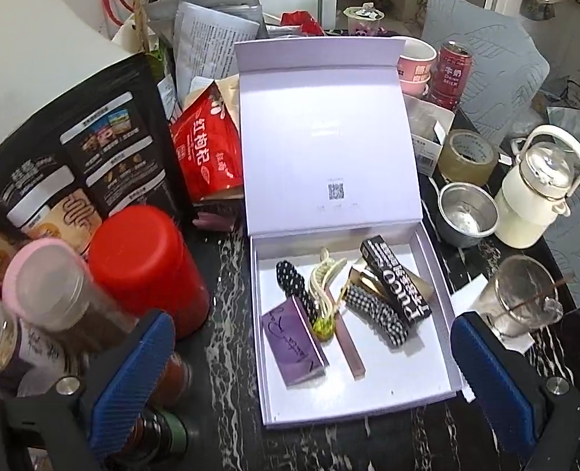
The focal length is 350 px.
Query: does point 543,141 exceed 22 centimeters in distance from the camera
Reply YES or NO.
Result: YES
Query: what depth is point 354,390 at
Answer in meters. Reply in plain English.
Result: From the viewpoint of this photo, point 354,390 is 0.359 meters away.
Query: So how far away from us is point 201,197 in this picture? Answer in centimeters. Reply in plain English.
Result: Relative to the camera, point 201,197 sits at a depth of 44.3 centimeters.
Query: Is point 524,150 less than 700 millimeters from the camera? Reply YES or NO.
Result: YES
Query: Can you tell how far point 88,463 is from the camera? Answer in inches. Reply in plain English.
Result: Point 88,463 appears at a camera distance of 1.9 inches.
